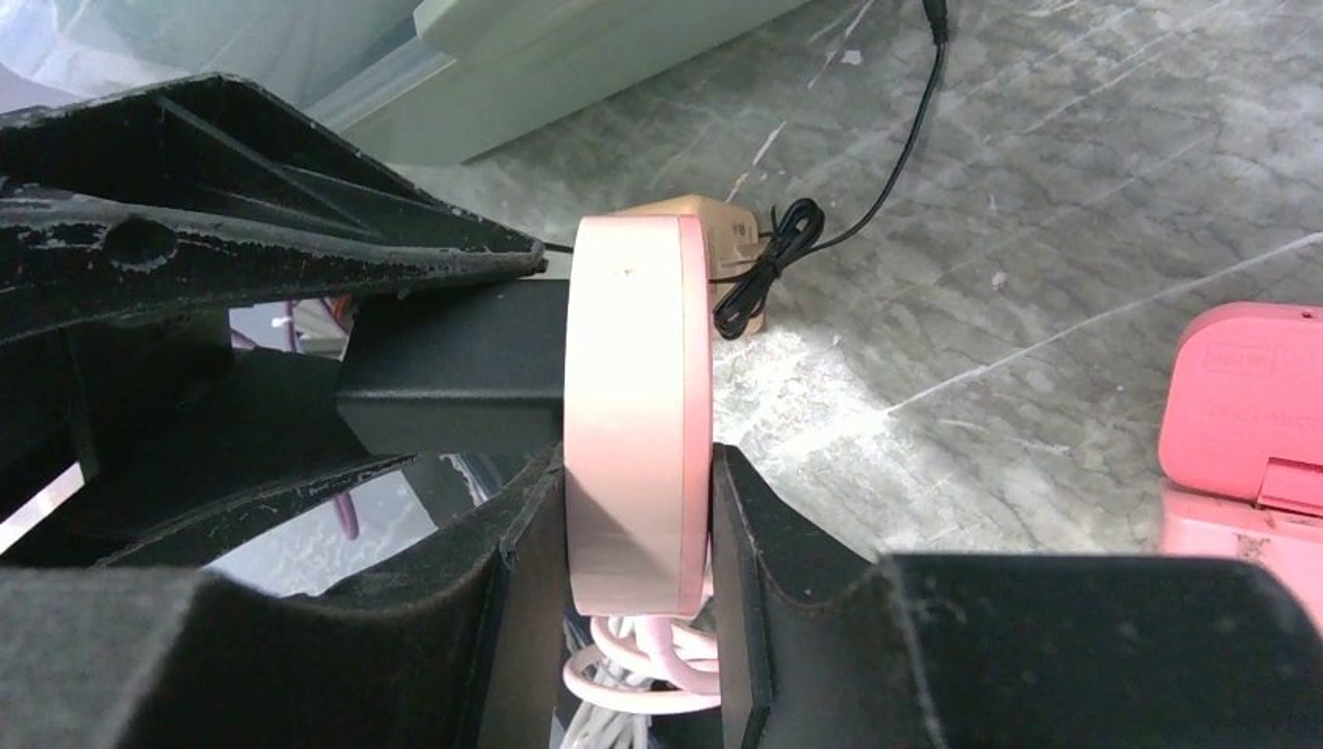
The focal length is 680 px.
Horizontal position check: is the pink adapter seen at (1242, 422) right or left of the pink socket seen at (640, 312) in the image? Return JSON.

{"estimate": "right"}

Is the pink socket less than 0.07 meters wide? Return JSON.

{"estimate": true}

